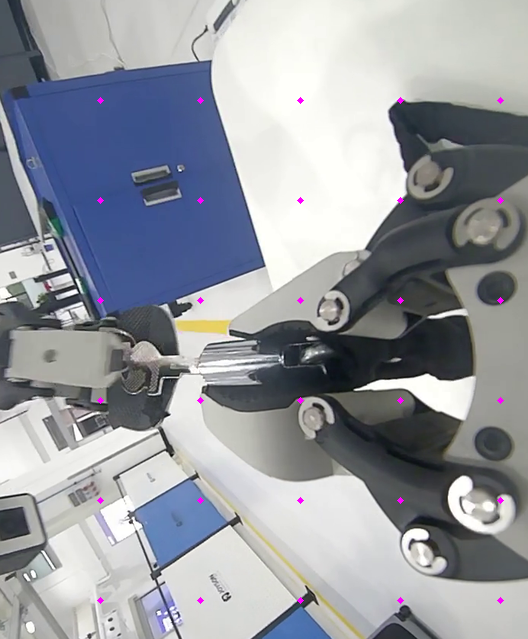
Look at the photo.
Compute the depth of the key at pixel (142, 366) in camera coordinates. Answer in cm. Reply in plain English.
Roughly 14.9 cm.
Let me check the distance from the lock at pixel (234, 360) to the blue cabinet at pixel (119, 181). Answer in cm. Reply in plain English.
roughly 102.7 cm
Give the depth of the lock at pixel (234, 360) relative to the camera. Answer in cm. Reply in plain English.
I'd estimate 13.0 cm.
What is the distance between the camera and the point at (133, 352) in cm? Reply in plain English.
That's 15.0 cm.
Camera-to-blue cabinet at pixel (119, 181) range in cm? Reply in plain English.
100.1 cm, roughly.
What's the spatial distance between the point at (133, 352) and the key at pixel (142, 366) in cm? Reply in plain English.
About 0.7 cm, straight-line.
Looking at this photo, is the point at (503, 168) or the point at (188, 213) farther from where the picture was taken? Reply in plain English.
The point at (188, 213) is more distant.
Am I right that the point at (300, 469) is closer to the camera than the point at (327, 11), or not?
yes
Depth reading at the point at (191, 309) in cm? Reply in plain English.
Depth: 280.6 cm.
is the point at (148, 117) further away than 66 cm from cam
yes
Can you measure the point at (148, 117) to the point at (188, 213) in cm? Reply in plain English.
They're about 28.3 cm apart.
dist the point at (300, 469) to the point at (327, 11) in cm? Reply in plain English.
About 42.2 cm, straight-line.
